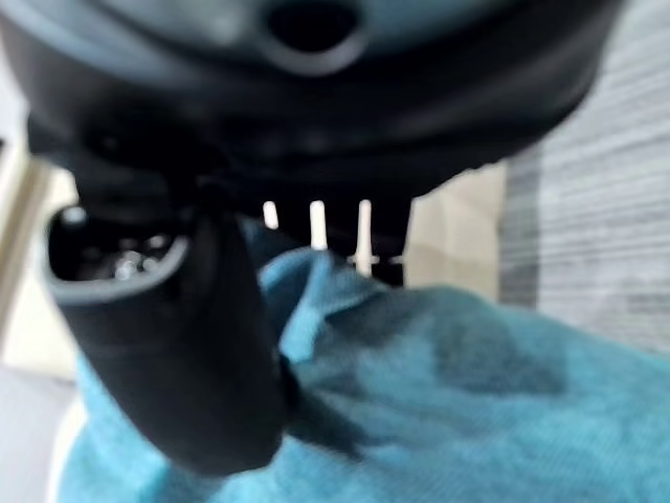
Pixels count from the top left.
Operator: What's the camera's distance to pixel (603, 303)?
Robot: It's 46.2 centimeters away.
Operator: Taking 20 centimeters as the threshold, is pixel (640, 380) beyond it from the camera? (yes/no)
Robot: No.
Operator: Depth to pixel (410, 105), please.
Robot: Approximately 4.7 centimeters.
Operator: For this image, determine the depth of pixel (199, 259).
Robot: Maybe 6.2 centimeters.
